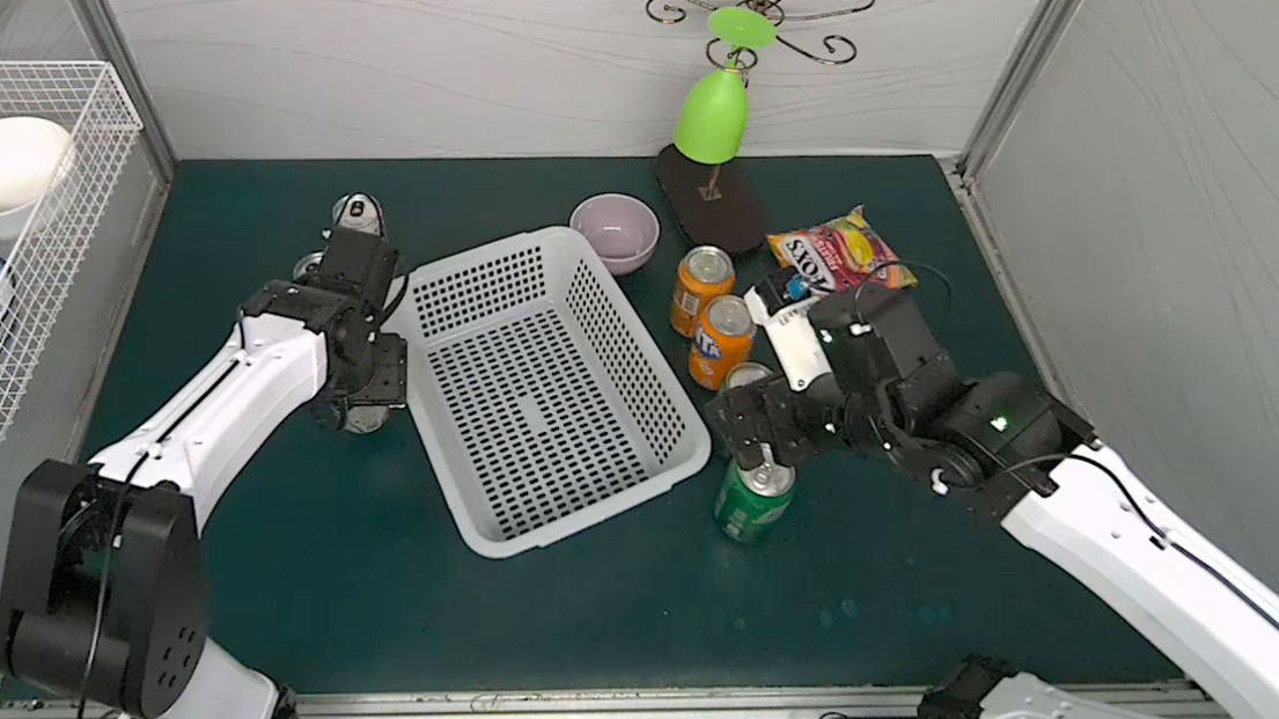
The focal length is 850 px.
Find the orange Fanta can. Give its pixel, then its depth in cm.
(702, 272), 99.3 cm
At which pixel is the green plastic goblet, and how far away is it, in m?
(707, 129), 1.006 m
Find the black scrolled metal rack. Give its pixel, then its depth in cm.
(752, 21), 95.1 cm
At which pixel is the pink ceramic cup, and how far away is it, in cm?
(625, 230), 113.0 cm
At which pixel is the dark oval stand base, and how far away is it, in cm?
(710, 205), 118.6 cm
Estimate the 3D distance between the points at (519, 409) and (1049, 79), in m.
0.825
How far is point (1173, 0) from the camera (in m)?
0.907
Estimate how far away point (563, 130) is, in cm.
125.3
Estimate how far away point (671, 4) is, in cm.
96.1
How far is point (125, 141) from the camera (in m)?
0.798
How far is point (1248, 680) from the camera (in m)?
0.421
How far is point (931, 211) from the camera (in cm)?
120.8
